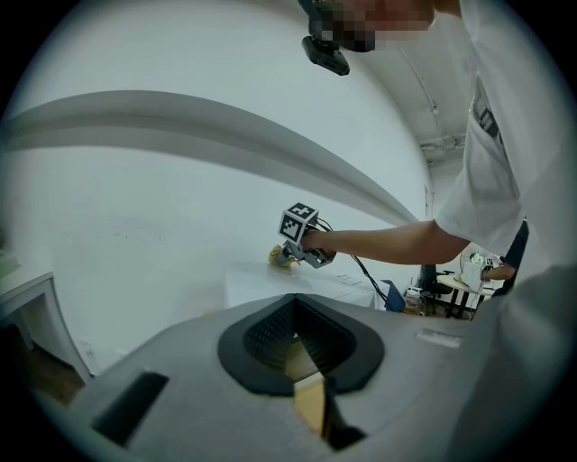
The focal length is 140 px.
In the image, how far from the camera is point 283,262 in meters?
0.392

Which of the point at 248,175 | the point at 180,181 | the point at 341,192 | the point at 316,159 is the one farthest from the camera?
the point at 341,192

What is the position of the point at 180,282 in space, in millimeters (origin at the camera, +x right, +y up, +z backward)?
(-421, -201, -424)

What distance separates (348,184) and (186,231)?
3.259ft

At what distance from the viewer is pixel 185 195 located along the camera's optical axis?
1.406 feet

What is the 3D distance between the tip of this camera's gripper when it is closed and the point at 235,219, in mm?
496

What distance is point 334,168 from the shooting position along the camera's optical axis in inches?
28.94

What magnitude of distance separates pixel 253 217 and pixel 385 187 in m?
1.001

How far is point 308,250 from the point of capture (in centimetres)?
32.7

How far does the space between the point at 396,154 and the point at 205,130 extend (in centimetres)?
161.3

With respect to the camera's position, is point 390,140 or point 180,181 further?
point 390,140

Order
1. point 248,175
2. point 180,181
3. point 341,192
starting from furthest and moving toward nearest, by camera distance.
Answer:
point 341,192, point 248,175, point 180,181

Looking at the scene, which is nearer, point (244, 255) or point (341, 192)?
point (244, 255)

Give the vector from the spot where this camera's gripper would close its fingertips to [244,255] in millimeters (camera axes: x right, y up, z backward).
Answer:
(-201, -54, -453)

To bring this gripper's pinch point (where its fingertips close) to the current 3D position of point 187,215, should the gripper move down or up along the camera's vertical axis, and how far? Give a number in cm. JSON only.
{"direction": "up", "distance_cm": 11.3}

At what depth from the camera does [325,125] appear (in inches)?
22.53

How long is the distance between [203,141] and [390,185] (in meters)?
1.319

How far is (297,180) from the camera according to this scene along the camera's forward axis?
2.252ft

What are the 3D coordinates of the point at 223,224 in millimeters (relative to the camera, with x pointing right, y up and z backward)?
(-267, 27, -512)

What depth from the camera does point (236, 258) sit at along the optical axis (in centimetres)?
54.4

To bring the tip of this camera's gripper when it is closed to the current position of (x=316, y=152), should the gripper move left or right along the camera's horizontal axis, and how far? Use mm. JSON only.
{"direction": "right", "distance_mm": 127}

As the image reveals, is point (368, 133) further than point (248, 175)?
Yes

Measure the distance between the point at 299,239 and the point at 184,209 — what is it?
1.465ft

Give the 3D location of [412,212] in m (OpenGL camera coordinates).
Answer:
(1.507, 0.227, -1.326)

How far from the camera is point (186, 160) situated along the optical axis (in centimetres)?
41.6

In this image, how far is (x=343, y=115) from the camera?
64.8 centimetres

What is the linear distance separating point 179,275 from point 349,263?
1.002 m
